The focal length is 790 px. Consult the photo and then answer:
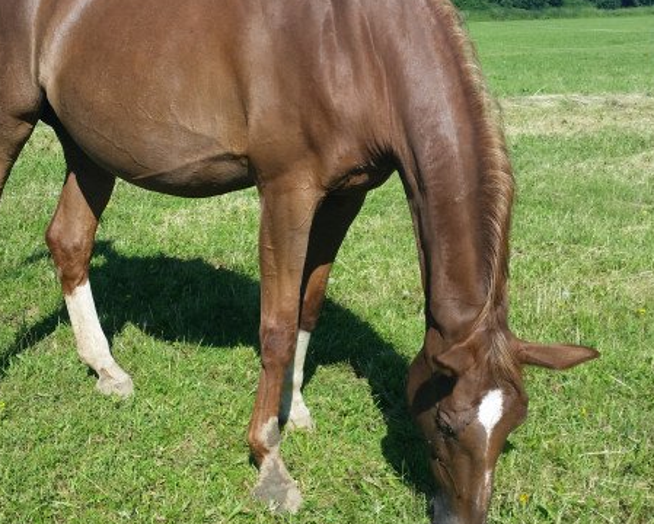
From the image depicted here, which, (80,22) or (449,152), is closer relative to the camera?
(449,152)

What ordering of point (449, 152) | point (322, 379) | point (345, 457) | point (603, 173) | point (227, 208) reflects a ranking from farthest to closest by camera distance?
point (603, 173)
point (227, 208)
point (322, 379)
point (345, 457)
point (449, 152)

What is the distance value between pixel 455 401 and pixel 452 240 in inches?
23.3

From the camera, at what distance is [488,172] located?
2.93 meters

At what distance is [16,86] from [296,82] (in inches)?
68.9

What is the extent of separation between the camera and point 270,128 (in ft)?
10.9

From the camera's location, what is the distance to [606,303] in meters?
5.48

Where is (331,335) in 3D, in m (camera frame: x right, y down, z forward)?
(0.03, 0.48, 5.10)

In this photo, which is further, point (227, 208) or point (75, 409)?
point (227, 208)

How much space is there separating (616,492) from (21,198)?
643 cm

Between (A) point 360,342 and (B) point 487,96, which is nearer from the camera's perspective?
(B) point 487,96

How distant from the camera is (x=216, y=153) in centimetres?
360

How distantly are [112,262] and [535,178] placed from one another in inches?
206

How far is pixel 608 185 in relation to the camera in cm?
893

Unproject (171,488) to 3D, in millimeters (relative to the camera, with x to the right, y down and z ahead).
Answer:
(-696, 1012, 3478)

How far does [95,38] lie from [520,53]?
3117 centimetres

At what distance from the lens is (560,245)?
672 cm

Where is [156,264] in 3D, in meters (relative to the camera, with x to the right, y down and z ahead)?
(-1.37, 0.02, 6.30)

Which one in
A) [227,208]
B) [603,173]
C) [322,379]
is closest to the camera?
[322,379]

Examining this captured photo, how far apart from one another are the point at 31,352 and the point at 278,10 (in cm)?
267

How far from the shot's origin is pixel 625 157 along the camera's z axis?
34.9 feet

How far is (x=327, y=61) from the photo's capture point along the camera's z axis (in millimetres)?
3175

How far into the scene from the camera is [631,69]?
24934 mm
